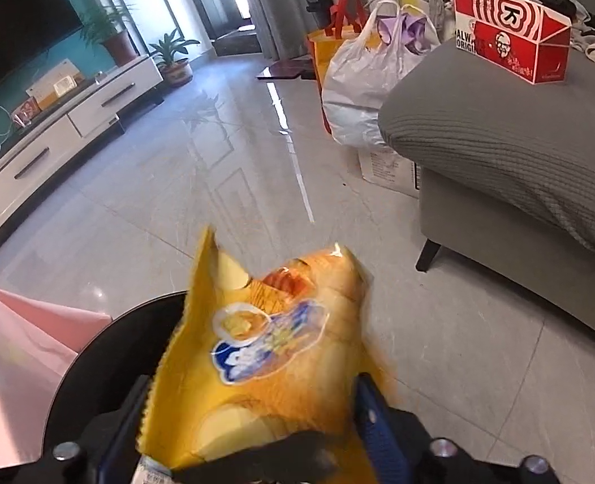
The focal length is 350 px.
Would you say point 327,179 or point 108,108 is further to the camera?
point 108,108

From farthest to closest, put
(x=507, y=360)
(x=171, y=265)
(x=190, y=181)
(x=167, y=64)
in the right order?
(x=167, y=64), (x=190, y=181), (x=171, y=265), (x=507, y=360)

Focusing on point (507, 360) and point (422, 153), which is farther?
point (507, 360)

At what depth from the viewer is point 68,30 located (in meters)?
1.46

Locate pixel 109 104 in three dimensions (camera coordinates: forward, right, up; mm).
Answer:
(1665, -1026, 822)

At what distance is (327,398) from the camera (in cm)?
9.2

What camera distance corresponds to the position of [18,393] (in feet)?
0.84

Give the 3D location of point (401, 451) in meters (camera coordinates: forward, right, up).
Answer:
(0.070, 0.026, -0.049)

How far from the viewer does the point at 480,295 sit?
25.37 inches

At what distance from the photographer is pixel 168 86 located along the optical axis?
79.52 inches

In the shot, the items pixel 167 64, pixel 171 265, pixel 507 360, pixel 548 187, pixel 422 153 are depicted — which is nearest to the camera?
pixel 548 187

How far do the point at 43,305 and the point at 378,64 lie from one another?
2.748 feet

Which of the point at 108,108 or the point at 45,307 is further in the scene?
the point at 108,108

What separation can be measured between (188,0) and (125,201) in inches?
73.96

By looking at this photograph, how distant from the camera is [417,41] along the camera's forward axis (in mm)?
701

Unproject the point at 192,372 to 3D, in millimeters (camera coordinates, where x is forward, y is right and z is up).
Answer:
(100, -33, -40)

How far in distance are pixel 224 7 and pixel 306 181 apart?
7.129 feet

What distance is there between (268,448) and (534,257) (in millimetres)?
541

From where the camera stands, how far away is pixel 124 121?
1.84 m

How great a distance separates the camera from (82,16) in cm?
151.1

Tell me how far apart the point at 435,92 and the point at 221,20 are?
99.19 inches

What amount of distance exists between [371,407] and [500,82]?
1.719ft

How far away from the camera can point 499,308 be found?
0.61 metres
